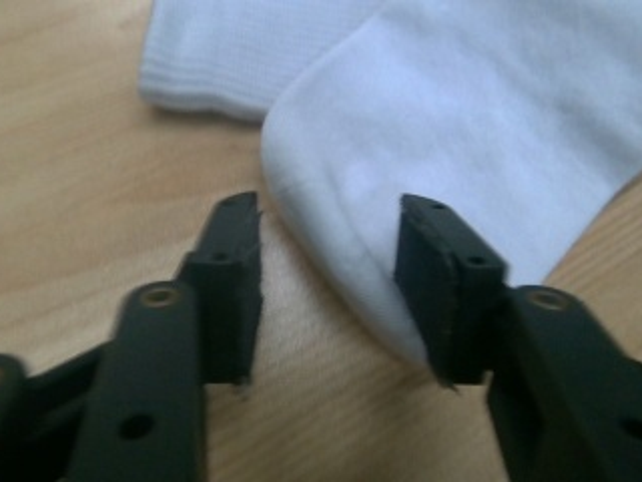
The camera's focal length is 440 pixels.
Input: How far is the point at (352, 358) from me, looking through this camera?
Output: I'd estimate 107 millimetres.
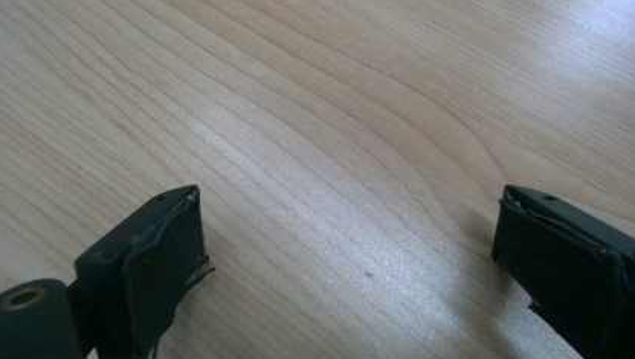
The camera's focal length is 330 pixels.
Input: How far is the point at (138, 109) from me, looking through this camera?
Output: I'd estimate 125 millimetres.
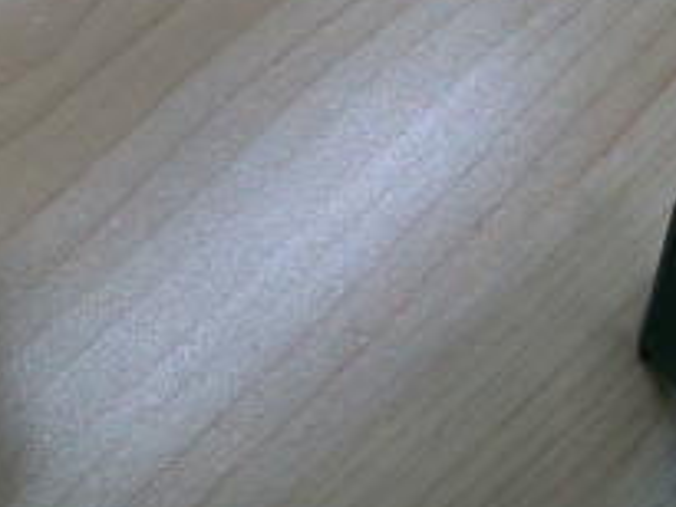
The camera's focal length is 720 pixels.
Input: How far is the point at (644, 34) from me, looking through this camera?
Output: I'd estimate 129 millimetres.
